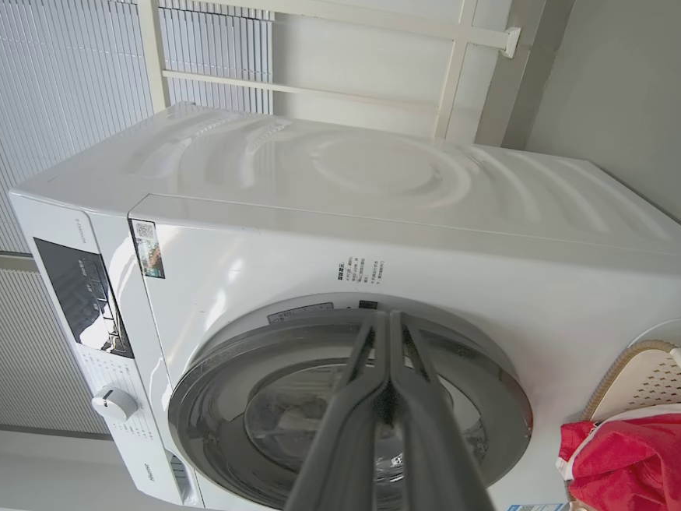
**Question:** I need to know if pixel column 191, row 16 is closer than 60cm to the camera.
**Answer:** Nope

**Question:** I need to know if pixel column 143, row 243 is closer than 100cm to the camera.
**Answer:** Yep

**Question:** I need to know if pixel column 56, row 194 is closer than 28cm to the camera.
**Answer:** Nope

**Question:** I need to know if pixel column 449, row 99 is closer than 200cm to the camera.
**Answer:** Yep

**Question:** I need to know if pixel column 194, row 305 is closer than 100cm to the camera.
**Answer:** Yep

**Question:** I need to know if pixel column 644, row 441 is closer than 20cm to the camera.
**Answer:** Nope

